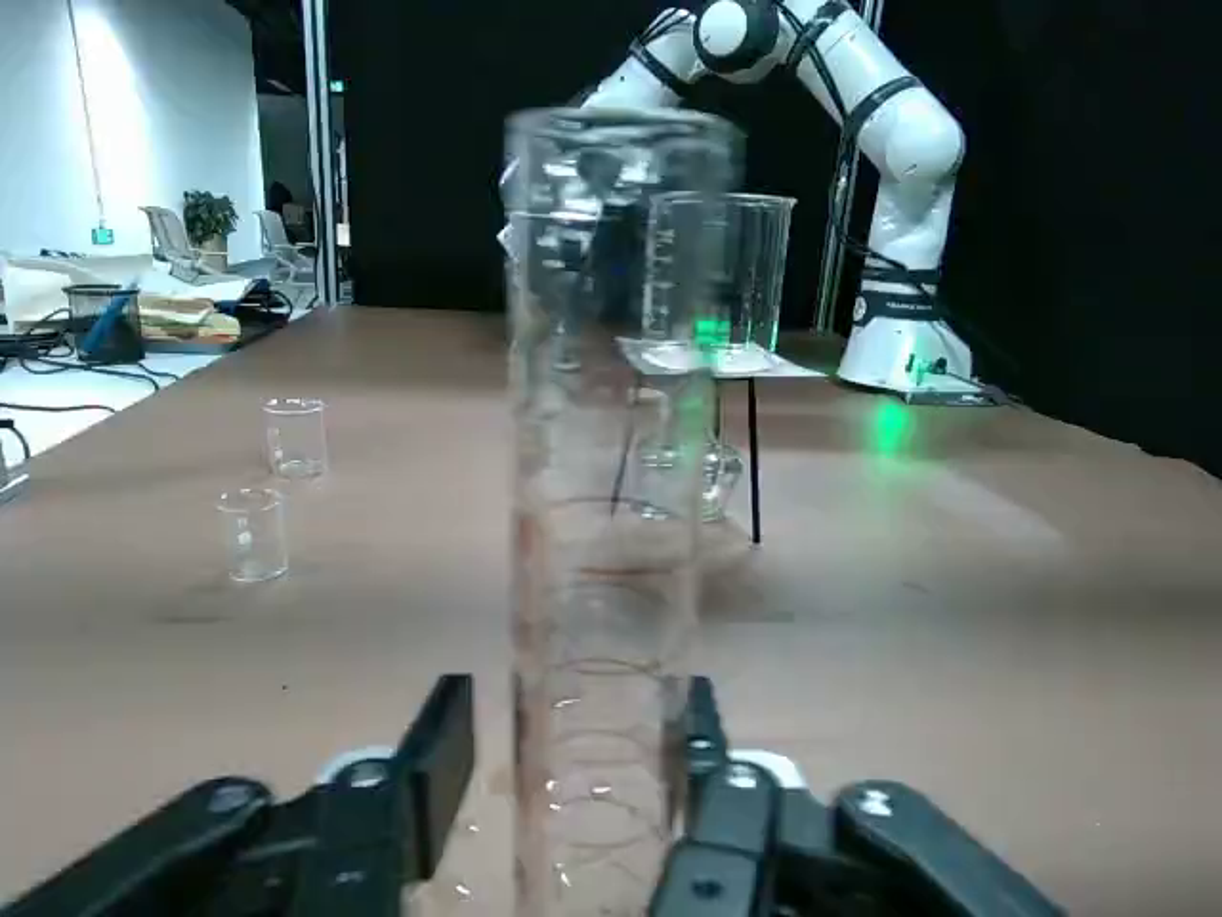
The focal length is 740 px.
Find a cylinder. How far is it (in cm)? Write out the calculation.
Position in the image: (604, 524)
Edge pixels: (515, 508), (698, 520)
Size in the image = √((698 - 515)² + (520 - 508)²) = 183 px
Real size ≈ 3.0 cm
Distance = focal length · real size / size in the image = 740 · 3.0 / 183 = 12.1 cm
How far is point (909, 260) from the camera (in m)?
1.083
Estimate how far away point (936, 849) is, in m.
0.090
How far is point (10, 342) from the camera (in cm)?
102.3
